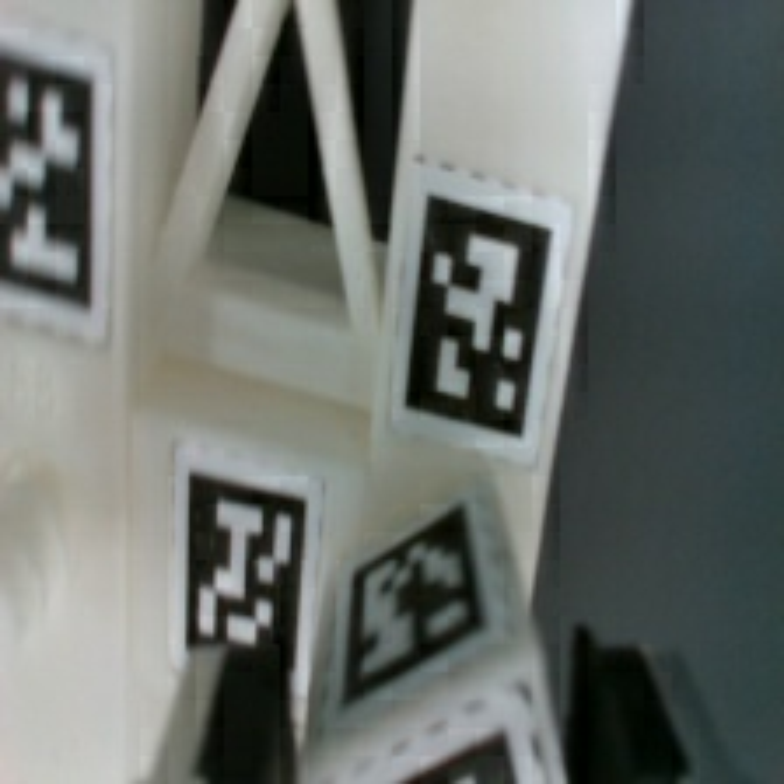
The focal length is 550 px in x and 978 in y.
**How broad is the black-and-white tag at (x=481, y=278) (millimetres)? No need to be exact.**
approximately 28 millimetres

**Estimate the camera's range to the black-and-white tag at (x=481, y=278). (Unit: millimetres) No need to be exact.**
approximately 95 millimetres

